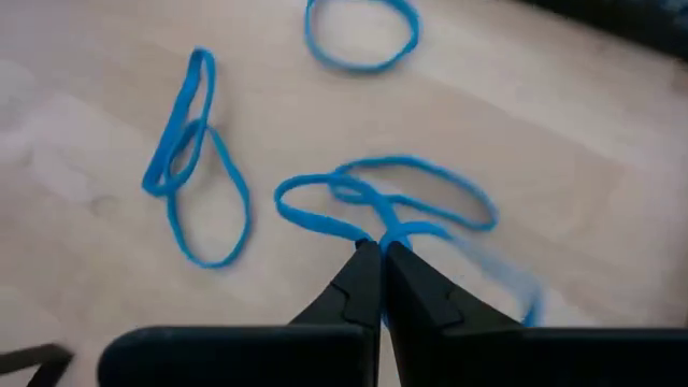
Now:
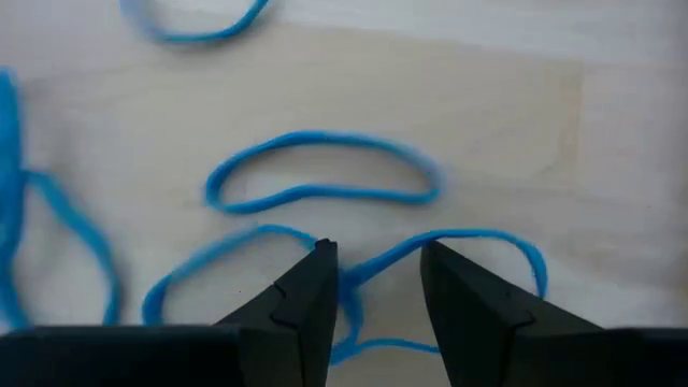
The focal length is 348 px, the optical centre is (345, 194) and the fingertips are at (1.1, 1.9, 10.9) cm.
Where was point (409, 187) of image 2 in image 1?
[473, 217]
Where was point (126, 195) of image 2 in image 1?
[269, 162]
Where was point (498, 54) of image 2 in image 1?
[563, 140]
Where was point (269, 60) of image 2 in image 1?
[397, 96]
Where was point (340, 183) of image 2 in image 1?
[425, 200]
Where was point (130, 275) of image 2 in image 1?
[259, 219]
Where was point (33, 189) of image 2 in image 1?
[208, 138]
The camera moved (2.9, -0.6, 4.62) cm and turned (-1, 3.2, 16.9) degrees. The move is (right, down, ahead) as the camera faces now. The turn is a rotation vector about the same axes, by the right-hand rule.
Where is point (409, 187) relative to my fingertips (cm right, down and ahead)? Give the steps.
In image 1: (473, 217)
Lens distortion: small
With the camera's turn undone = (473, 217) rotated by (1, -3.2, -16.9) degrees = (452, 176)
Parallax in x = 452 − 409 = 43 px
Pixels from centre = 452 − 345 = 107 px
Depth = (focal length × move right − pixels from centre × move ahead) / parallax = (348 × 2.9 − 107 × 4.62) / 43 = (1009.2 − 494.34) / 43 = 514.86 / 43 = 12.0 cm
Right of the camera = (x − centre x) × depth / focal length = (409 − 345) × 12.0 / 348 = 2.2 cm
Down from the camera = (y − centre y) × depth / focal length = (187 − 194) × 12.0 / 348 = -0.2 cm
Offset = (right, down, depth) − fingertips = (2.2, -0.2, 12.0) − (1.1, 1.9, 10.9) = (1.1, -2.1, 1.1) cm
Would the fingertips close on that exact spot? no
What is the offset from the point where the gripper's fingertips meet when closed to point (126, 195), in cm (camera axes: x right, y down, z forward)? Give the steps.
In image 1: (269, 162)
Lens distortion: small
With the camera's turn undone = (269, 162) rotated by (1, -3.2, -16.9) degrees = (241, 182)
Parallax in x = 241 − 126 = 115 px
Pixels from centre = 241 − 345 = -104 px
Depth = (focal length × move right − pixels from centre × move ahead) / parallax = (348 × 2.9 − (-104) × 4.62) / 115 = (1009.2 − (-480.48)) / 115 = 1489.68 / 115 = 13.0 cm
Right of the camera = (x − centre x) × depth / focal length = (126 − 345) × 13.0 / 348 = -8.2 cm
Down from the camera = (y − centre y) × depth / focal length = (195 − 194) × 13.0 / 348 = 0.0 cm
Offset = (right, down, depth) − fingertips = (-8.2, 0.0, 13.0) − (1.1, 1.9, 10.9) = (-9.3, -1.9, 2.1) cm
Would the fingertips close on that exact spot? no
